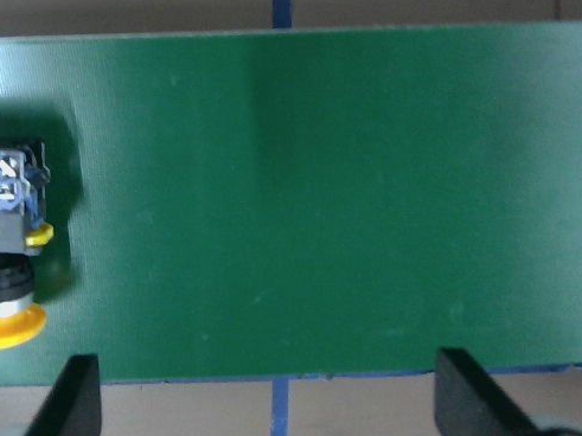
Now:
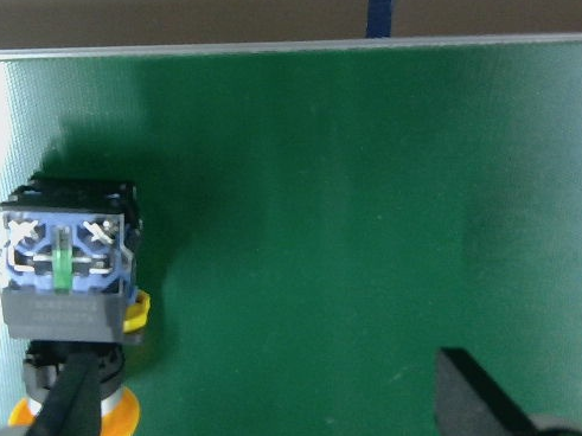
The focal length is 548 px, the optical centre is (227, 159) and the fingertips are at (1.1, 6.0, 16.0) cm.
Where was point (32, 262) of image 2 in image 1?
out of view
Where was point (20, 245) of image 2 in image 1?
out of view
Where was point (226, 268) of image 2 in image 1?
[117, 210]
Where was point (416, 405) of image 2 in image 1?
[274, 325]
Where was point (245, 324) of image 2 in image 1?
[135, 256]
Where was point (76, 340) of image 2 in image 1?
out of view
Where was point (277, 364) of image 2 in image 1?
[161, 289]
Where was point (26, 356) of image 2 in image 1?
out of view
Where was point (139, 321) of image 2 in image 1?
[40, 240]
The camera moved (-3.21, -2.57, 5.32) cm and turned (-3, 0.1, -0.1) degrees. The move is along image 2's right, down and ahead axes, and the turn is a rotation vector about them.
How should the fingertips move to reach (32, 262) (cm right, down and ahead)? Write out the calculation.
In image 1: out of view, so can't triangulate
Depth by eye ≈ 15.4 cm
Right of the camera = (x - centre x) × depth / focal length = (32 - 227) × 15.4 / 548 = -5.5 cm
Down from the camera = (y - centre y) × depth / focal length = (262 - 159) × 15.4 / 548 = 2.9 cm
Offset = (right, down, depth) - fingertips = (-5.5, 2.9, 15.4) - (1.1, 6.0, 16.0) = (-6.6, -3.1, -0.6) cm
Between the fingers? no
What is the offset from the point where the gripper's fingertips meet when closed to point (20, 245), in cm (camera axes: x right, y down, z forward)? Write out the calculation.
In image 1: out of view, so can't triangulate
Depth by eye ≈ 15.3 cm
Right of the camera = (x - centre x) × depth / focal length = (20 - 227) × 15.3 / 548 = -5.8 cm
Down from the camera = (y - centre y) × depth / focal length = (245 - 159) × 15.3 / 548 = 2.4 cm
Offset = (right, down, depth) - fingertips = (-5.8, 2.4, 15.3) - (1.1, 6.0, 16.0) = (-6.9, -3.6, -0.7) cm
Between the fingers? no
